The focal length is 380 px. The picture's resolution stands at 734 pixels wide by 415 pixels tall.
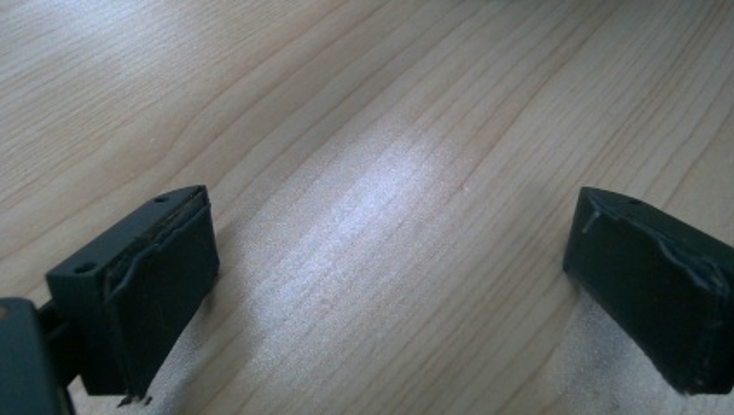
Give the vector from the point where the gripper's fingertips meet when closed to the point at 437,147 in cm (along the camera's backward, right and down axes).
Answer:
(-0.3, 1.1, -2.0)

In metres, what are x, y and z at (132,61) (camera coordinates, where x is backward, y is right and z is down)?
(-0.125, -0.079, -0.049)

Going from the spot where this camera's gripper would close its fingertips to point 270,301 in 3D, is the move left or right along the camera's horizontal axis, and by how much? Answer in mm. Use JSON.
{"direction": "left", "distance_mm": 34}

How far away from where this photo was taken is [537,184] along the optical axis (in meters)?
0.11

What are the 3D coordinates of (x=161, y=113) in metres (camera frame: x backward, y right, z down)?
(-0.117, -0.064, -0.030)

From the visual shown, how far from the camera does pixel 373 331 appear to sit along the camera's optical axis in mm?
93

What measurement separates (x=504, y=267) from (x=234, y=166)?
0.08 m

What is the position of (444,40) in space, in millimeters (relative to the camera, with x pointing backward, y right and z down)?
(-132, 27, -59)

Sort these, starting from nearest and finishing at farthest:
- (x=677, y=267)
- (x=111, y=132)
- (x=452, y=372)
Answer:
1. (x=677, y=267)
2. (x=452, y=372)
3. (x=111, y=132)

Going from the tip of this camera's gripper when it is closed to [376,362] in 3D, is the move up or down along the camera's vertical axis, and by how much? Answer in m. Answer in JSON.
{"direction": "down", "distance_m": 0.035}

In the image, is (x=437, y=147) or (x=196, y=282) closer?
(x=196, y=282)

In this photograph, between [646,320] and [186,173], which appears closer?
[646,320]

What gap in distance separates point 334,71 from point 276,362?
0.09 m

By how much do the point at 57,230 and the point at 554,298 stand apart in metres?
0.13

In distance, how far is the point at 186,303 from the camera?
0.08 metres

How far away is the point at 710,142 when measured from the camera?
117mm

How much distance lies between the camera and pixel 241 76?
0.12 meters

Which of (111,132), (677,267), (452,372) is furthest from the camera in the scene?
(111,132)

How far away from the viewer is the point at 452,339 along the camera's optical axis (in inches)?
3.66

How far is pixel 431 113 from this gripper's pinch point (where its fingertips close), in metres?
0.04

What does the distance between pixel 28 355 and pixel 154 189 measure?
0.07 m

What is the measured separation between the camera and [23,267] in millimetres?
97

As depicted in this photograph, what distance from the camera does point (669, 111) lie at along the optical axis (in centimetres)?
12.2

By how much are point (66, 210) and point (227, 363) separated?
0.06 m

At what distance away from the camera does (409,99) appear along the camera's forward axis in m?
0.12

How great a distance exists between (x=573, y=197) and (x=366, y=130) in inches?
2.54
